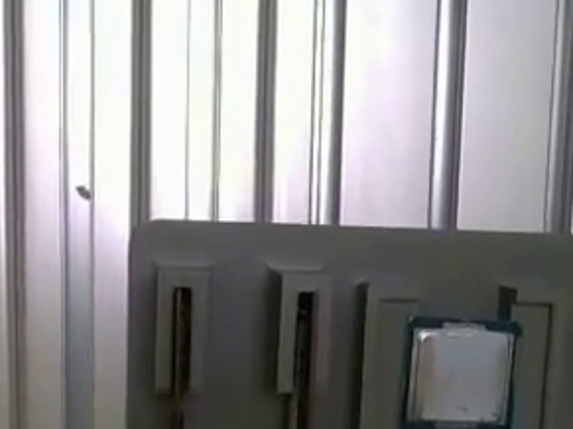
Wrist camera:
Report the depth value at the spot at (60, 396).
1) 42.2 cm
2) 24.3 cm
2

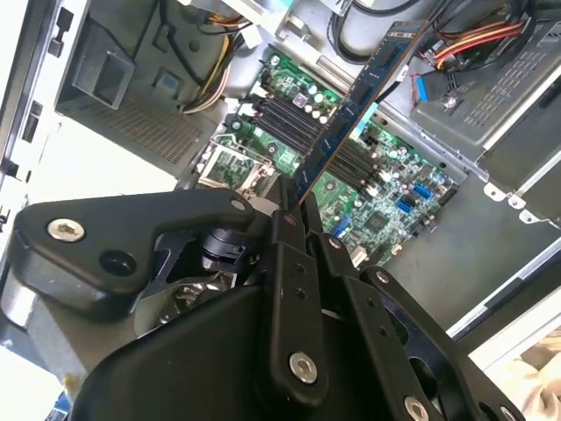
Report the depth value at the spot at (517, 376).
1) 97.8 cm
2) 67.7 cm
3) 141.4 cm
2

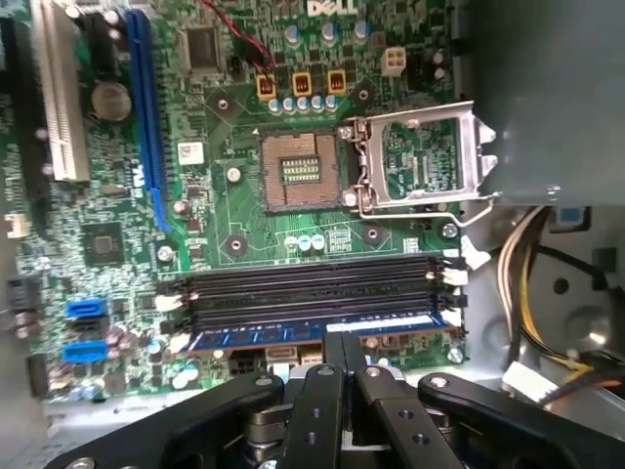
Report the depth value at the spot at (591, 185).
1) 12.8 cm
2) 1.7 cm
3) 6.6 cm
4) 3.4 cm
1

